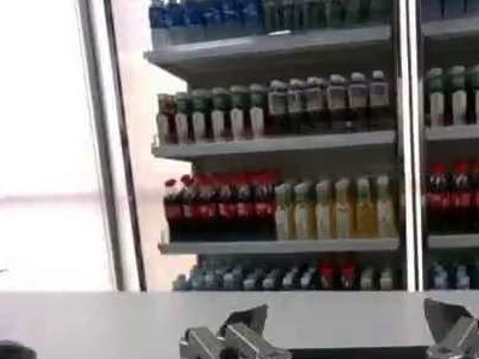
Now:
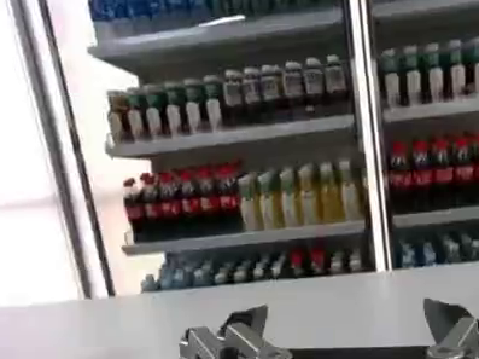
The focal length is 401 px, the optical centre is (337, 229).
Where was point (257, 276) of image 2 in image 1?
[286, 285]
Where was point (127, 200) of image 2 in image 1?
[166, 199]
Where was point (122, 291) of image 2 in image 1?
[154, 288]
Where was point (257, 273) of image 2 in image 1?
[286, 282]
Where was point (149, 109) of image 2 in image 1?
[195, 113]
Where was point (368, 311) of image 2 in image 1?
[403, 331]
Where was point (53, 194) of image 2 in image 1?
[98, 189]
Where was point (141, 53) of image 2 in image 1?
[193, 60]
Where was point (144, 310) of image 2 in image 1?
[175, 309]
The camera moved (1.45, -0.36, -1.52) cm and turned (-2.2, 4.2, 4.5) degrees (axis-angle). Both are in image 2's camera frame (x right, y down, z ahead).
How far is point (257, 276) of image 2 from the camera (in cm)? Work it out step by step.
Match in image 1: (286, 285)
Lens distortion: small
With the camera's turn undone = (286, 285) rotated by (2.2, -4.2, -4.5) degrees = (260, 275)
Shift in x = 260 - 257 = 3 px, too small to triangulate
Depth ≈ 144.4 cm
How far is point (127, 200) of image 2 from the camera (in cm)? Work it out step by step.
Match in image 1: (166, 199)
Lens distortion: small
With the camera's turn undone = (166, 199) rotated by (2.2, -4.2, -4.5) degrees = (127, 197)
Shift in y = 197 - 200 = -3 px, too small to triangulate
Depth ≈ 146.2 cm
